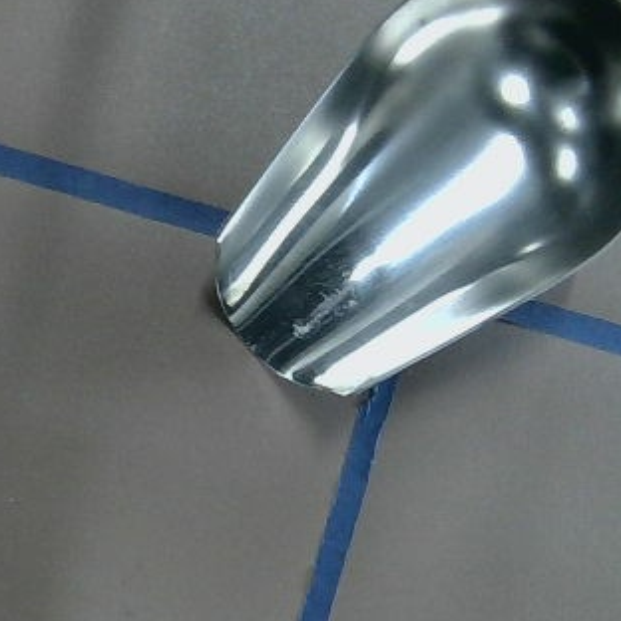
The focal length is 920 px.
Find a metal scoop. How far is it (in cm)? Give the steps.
Pixel: (482, 150)
Opposite edges: (361, 50), (606, 244)
Size in pixels = √((606 − 361)² + (244 − 50)²) = 313 px
Real size ≈ 9.8 cm
Distance = focal length × real size ÷ size in pixels = 920 × 9.8 ÷ 313 = 28.8 cm
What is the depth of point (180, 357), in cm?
32.1
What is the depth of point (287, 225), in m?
0.305
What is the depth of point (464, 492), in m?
0.327
